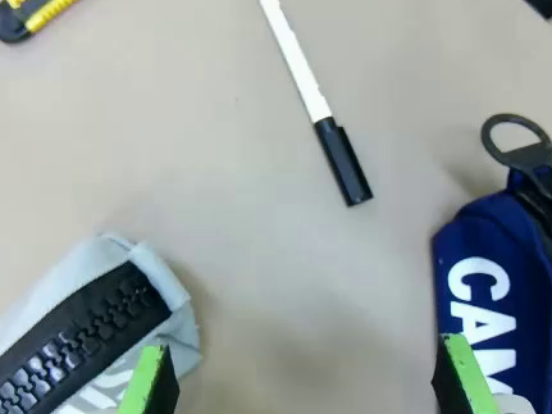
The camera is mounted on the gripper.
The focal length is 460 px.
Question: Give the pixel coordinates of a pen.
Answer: (310, 94)

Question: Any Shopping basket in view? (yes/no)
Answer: No

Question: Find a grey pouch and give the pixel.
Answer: (33, 378)

